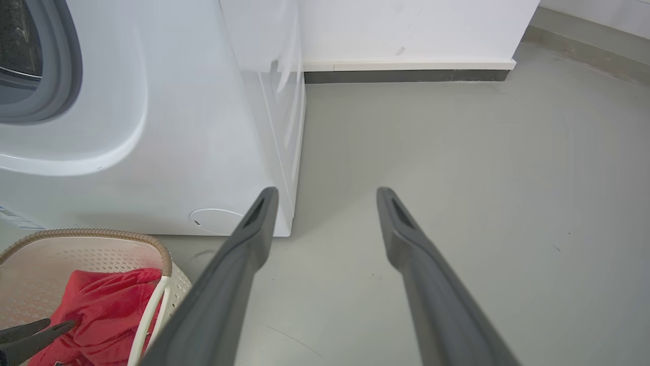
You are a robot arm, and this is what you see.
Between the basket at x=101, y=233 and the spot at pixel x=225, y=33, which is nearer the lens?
the spot at pixel x=225, y=33
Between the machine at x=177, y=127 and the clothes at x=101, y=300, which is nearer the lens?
the machine
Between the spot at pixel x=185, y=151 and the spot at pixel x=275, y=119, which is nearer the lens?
the spot at pixel x=185, y=151
